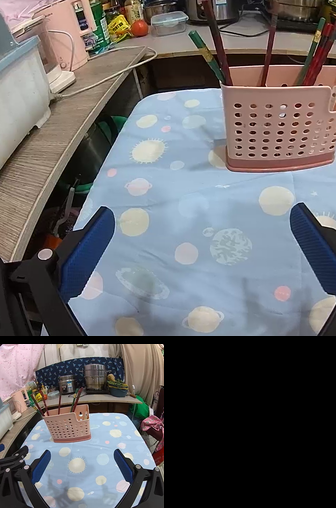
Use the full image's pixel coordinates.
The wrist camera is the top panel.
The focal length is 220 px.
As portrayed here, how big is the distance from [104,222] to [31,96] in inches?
14.93

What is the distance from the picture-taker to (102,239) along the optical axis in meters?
0.104

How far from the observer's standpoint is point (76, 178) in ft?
1.885

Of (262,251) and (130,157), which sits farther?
(130,157)

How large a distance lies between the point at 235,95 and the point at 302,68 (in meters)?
0.116

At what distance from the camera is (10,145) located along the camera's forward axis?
34.0 cm

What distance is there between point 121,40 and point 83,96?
510mm

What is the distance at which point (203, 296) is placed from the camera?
22.4 cm

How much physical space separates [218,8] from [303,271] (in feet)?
3.029

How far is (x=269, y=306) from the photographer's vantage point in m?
0.195

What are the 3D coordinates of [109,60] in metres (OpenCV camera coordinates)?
(-0.190, -0.326, 0.613)

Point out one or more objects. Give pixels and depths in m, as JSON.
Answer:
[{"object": "counter", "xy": [41, 166], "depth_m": 0.336}]

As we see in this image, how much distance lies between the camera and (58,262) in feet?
0.239

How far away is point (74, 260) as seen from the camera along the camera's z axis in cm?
7.7

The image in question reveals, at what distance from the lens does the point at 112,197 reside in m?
0.349

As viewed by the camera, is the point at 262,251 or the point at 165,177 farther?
the point at 165,177

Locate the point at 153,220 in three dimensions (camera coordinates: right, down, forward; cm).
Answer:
(-2.1, 7.3, 30.6)

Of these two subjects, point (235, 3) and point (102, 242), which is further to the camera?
point (235, 3)
